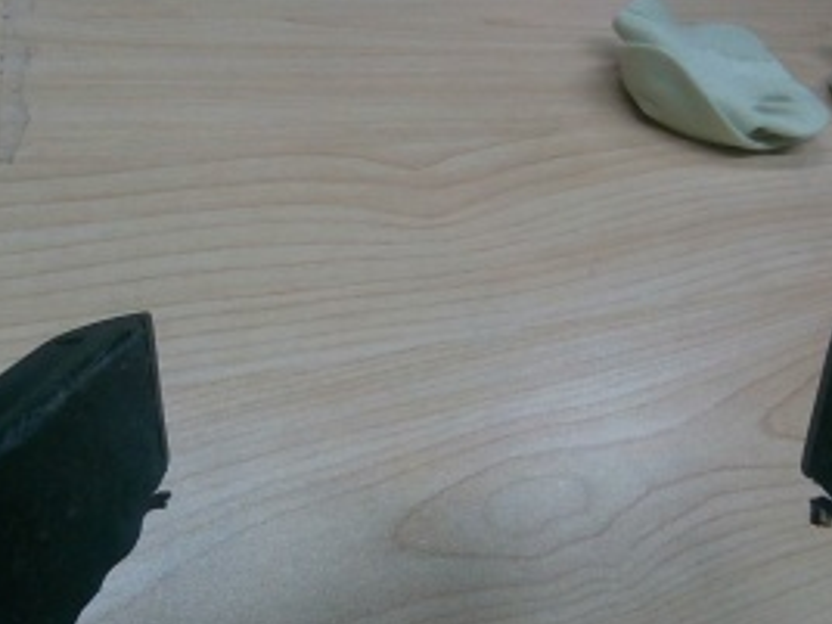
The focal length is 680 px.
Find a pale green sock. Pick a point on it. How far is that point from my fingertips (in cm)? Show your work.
Where the fingertips would meet: at (479, 365), depth ≈ 11.4 cm
Pale green sock: at (709, 79), depth ≈ 26.3 cm
Forward = object depth − fingertip depth = 26.3 − 11.4 = 14.9 cm
Right of the fingertips ≈ 10.3 cm
Down from the fingertips ≈ -10.2 cm
Distance = √(forward² + right² + down²) = √(14.9² + 10.3² + (-10.2)²) = 20.8 cm
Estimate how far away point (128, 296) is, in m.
0.166
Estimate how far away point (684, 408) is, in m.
0.168
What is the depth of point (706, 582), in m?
0.136
